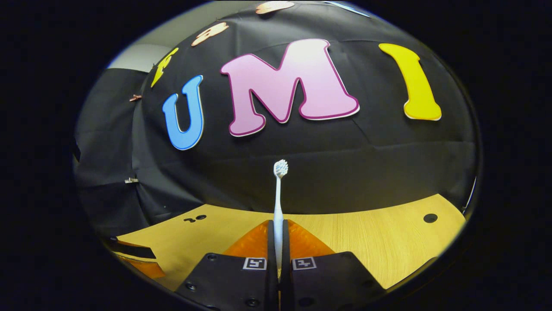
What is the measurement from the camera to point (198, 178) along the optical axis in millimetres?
560

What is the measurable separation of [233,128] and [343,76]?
13.51 inches

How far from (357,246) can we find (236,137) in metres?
0.458

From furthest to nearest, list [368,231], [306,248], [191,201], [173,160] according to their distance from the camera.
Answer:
1. [191,201]
2. [173,160]
3. [368,231]
4. [306,248]

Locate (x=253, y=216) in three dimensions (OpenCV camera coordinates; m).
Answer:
(-0.089, 0.251, 0.495)

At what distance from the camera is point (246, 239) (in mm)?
86

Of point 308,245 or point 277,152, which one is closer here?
point 308,245

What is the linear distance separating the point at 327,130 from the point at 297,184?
0.190m

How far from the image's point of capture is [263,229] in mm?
105

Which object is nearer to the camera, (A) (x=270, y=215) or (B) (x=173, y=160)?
(A) (x=270, y=215)

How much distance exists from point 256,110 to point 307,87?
148mm

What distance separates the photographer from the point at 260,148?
1.252 feet

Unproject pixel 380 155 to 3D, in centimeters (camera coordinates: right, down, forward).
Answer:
(26.6, -1.3, 28.2)

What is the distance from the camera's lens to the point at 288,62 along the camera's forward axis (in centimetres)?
28.0

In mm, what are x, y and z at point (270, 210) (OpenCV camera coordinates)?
(-22, 216, 494)

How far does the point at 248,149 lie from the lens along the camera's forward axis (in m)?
0.395

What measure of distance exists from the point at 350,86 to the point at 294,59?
0.167 meters

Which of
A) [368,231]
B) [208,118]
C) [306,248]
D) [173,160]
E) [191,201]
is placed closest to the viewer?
[306,248]

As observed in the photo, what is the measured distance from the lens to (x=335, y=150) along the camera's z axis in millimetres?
319

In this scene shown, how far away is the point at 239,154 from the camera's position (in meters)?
0.412

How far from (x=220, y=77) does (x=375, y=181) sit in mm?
587

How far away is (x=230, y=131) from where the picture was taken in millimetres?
383
